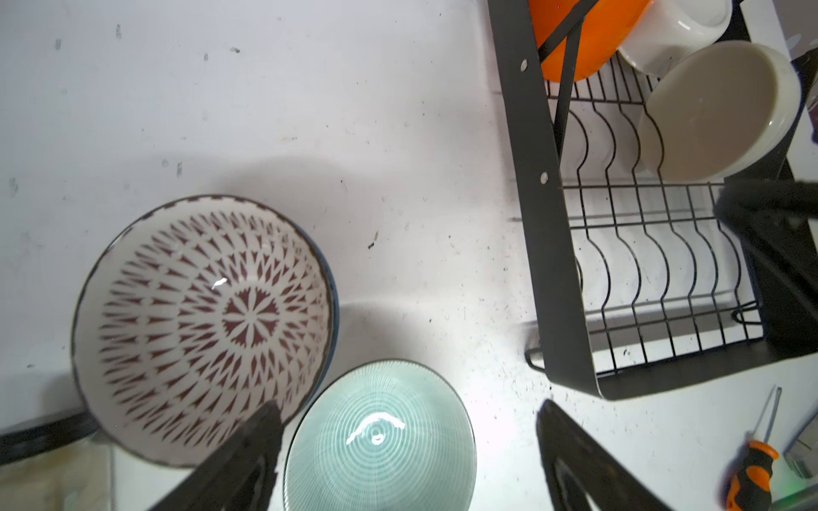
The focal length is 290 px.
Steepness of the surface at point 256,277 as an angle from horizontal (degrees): 24°
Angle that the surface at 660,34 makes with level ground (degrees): 80°
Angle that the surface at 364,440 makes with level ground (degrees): 13°
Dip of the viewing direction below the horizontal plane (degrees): 74°
